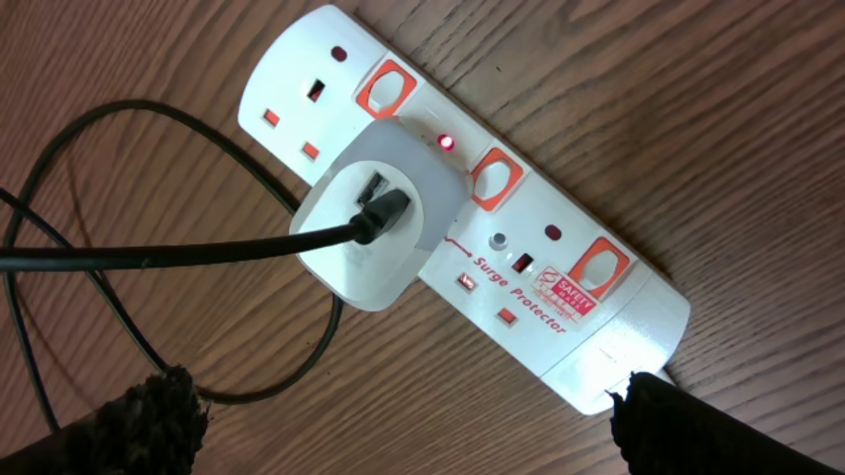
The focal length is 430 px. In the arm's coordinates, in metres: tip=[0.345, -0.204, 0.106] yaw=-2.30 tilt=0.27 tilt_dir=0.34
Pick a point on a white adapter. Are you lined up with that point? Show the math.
White adapter: pixel (386, 162)
Where the gripper would land: (469, 259)
Gap right in the picture ≈ -0.025 m
Gap up in the picture ≈ 0.042 m
Picture right, in the arm's axes = (cos(yaw), sin(yaw)) = (cos(-2.30), sin(-2.30)) = (-0.666, -0.746)
Picture up, in the arm's axes = (-sin(yaw), cos(yaw)) = (0.746, -0.666)
Move = gap right × picture right + gap up × picture up = -0.025 × (-0.666, -0.746) + 0.042 × (0.746, -0.666) = (0.048, -0.009) m
Goal = tip + move = (0.345, -0.204) + (0.048, -0.009) = (0.393, -0.213) m
Length of the move = √(0.048² + (-0.009)²) = 0.049 m
Lined up (within 0.02 m)? 0.049 ≥ 0.02, so no
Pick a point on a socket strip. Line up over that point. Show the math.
Socket strip: pixel (532, 269)
Where the gripper would land: (469, 259)
Gap right in the picture ≈ 0.025 m
Gap up in the picture ≈ -0.003 m
Picture right, in the arm's axes = (cos(yaw), sin(yaw)) = (cos(-2.30), sin(-2.30)) = (-0.666, -0.746)
Picture up, in the arm's axes = (-sin(yaw), cos(yaw)) = (0.746, -0.666)
Move = gap right × picture right + gap up × picture up = 0.025 × (-0.666, -0.746) + (-0.003) × (0.746, -0.666) = (-0.019, -0.017) m
Goal = tip + move = (0.345, -0.204) + (-0.019, -0.017) = (0.326, -0.221) m
Length of the move = √((-0.019)² + (-0.017)²) = 0.025 m
Already lined up (within 0.02 m)? 0.025 ≥ 0.02, so no
